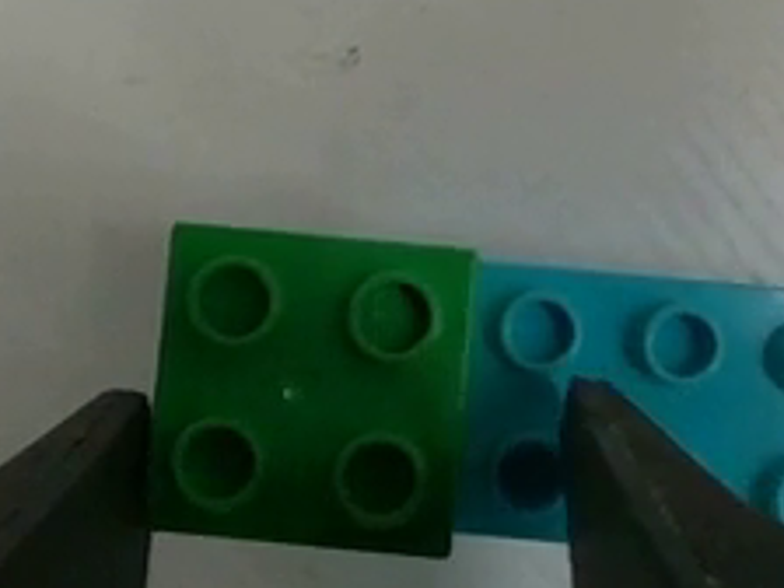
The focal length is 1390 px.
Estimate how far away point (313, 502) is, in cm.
13.8
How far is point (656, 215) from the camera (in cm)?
17.8
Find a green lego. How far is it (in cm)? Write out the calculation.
Pixel: (309, 411)
Edges: (160, 375), (463, 404)
Size in pixels = √((463 - 160)² + (404 - 375)²) = 304 px
Actual size ≈ 3.0 cm
Distance from the camera = focal length × actual size / size in pixels = 1390 × 3.0 / 304 = 13.7 cm
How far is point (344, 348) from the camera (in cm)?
13.9
